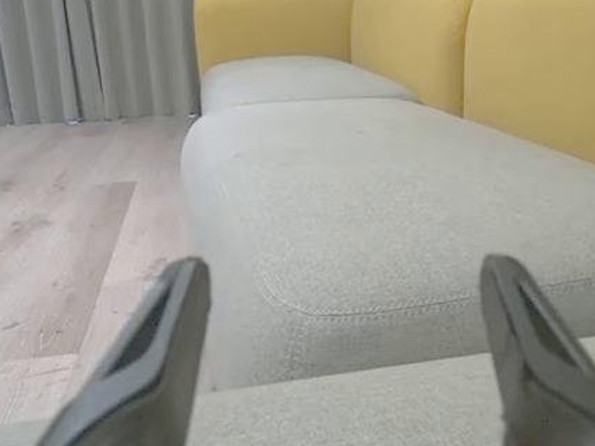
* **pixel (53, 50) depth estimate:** 345 cm
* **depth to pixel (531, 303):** 9 cm
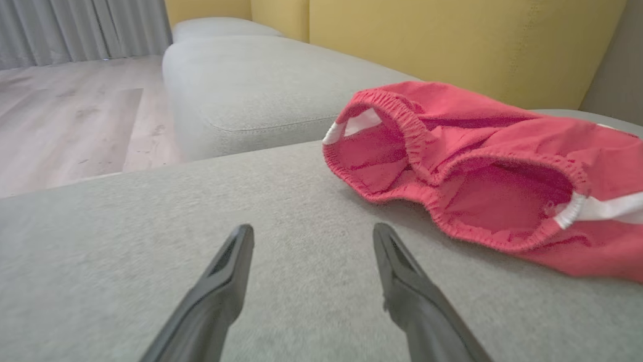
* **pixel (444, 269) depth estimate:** 17 cm
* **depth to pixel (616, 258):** 16 cm
